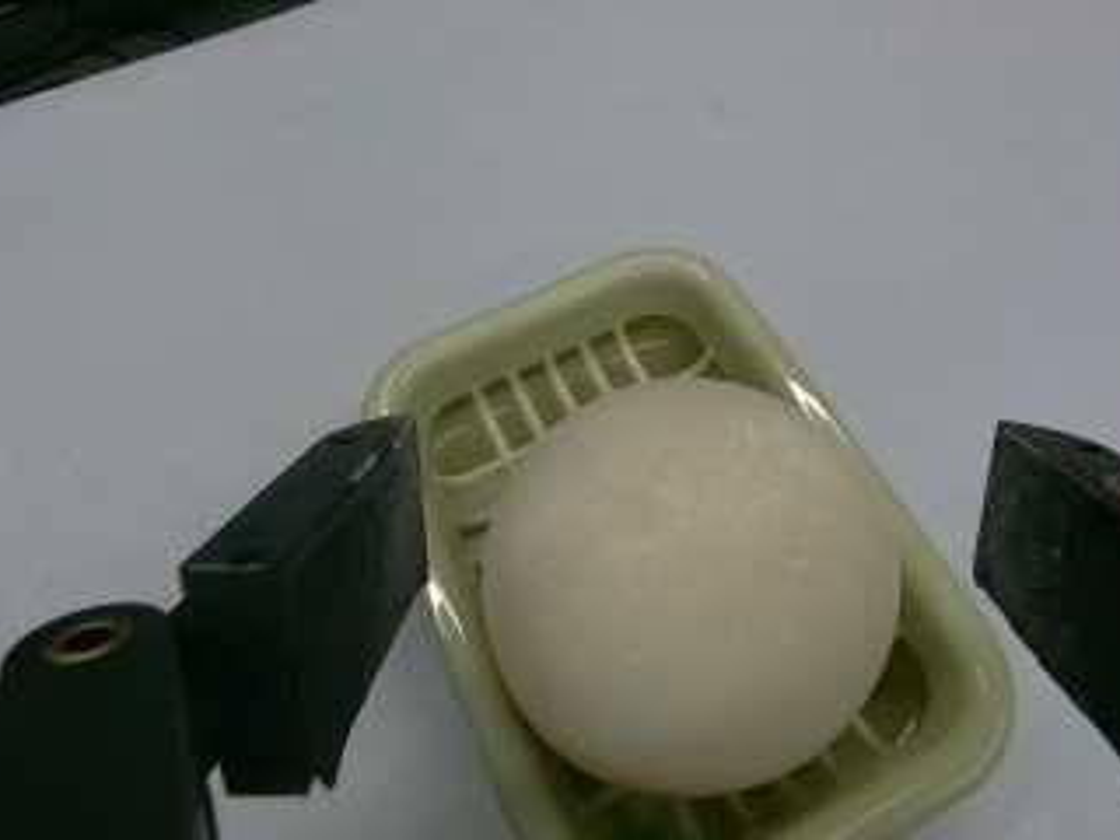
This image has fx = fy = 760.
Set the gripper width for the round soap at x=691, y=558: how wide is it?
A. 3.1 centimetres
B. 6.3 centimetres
B.

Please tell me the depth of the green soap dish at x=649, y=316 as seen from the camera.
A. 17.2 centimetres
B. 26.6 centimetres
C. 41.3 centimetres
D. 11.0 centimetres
A.

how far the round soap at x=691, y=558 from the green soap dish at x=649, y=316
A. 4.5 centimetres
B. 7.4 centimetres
B.

